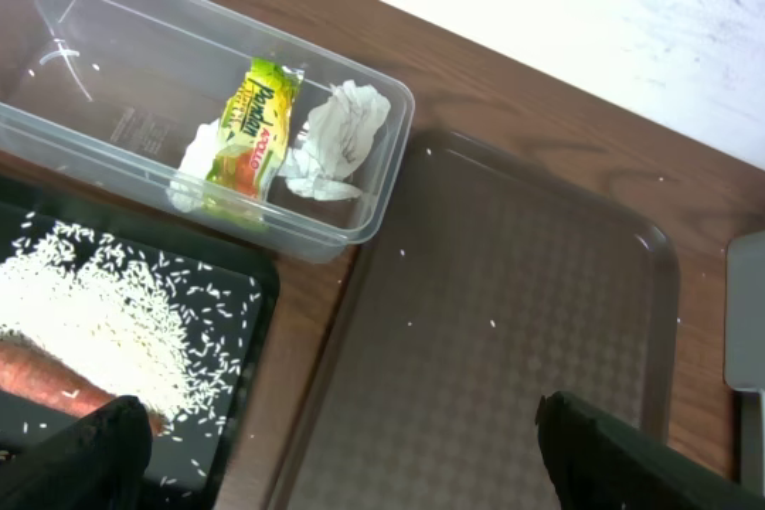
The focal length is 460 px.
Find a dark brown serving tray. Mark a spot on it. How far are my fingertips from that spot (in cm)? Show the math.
Where the fingertips would meet: at (336, 418), depth ≈ 9.5 cm
Dark brown serving tray: at (509, 306), depth ≈ 40.7 cm
Ahead = object depth - fingertip depth = 40.7 - 9.5 = 31.2 cm
Right of the fingertips ≈ 15.0 cm
Down from the fingertips ≈ 1.1 cm
Distance = sqrt(ahead^2 + right^2 + down^2) = sqrt(31.2^2 + 15.0^2 + 1.1^2) = 34.6 cm
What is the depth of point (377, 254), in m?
0.395
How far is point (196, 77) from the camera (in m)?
0.390
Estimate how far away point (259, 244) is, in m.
0.375
